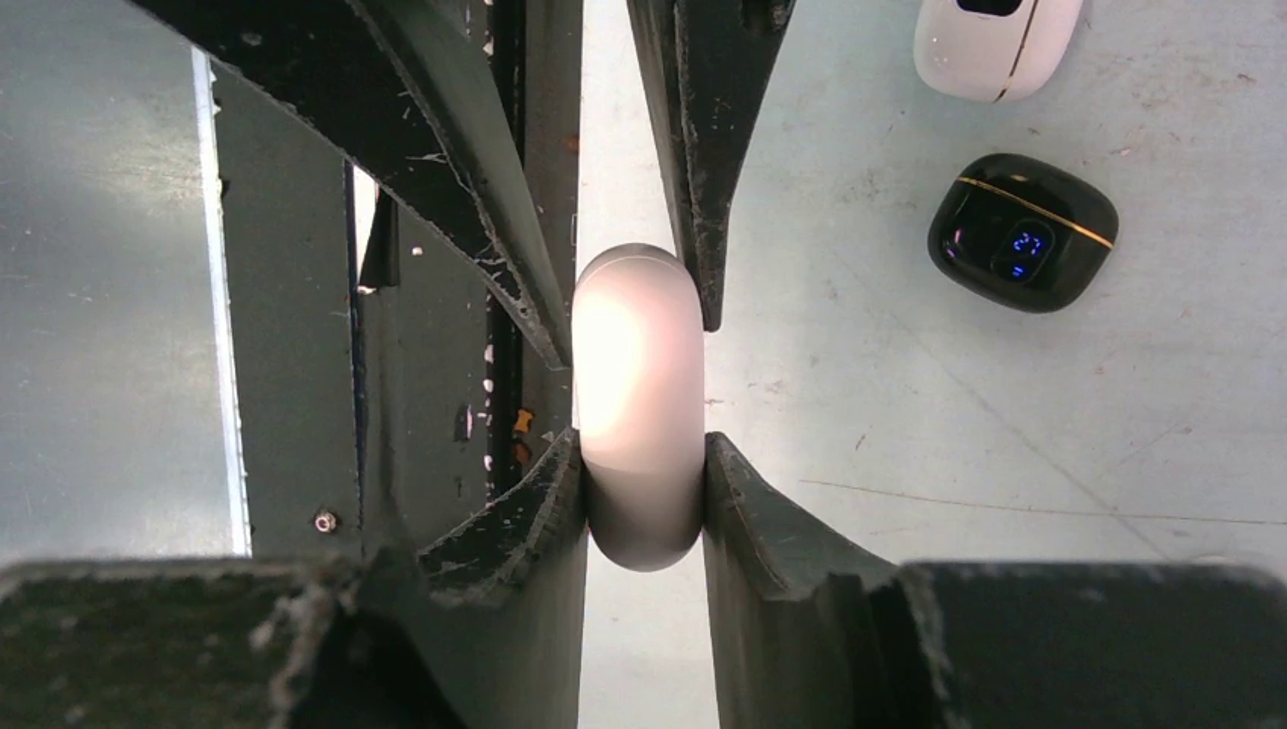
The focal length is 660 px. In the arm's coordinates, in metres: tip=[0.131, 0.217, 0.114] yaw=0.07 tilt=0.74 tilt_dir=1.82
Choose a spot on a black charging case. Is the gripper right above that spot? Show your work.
Black charging case: at (1025, 220)
Going straight down, the gripper lands at: (645, 443)
Gap right in the image: about 0.107 m
Gap up in the image: about 0.052 m
Image right, in the arm's axes = (cos(yaw), sin(yaw)) = (cos(0.07), sin(0.07)) = (0.998, 0.070)
Image up, in the arm's axes = (-sin(yaw), cos(yaw)) = (-0.070, 0.998)
Move = gap right * image right + gap up * image up = 0.107 * (0.998, 0.070) + 0.052 * (-0.070, 0.998) = (0.103, 0.059) m
Target = tip + move = (0.131, 0.217) + (0.103, 0.059) = (0.234, 0.276) m
Distance to move = sqrt(0.103^2 + 0.059^2) = 0.119 m
Lined up (within 0.02 m)? 0.119 >= 0.02, so no
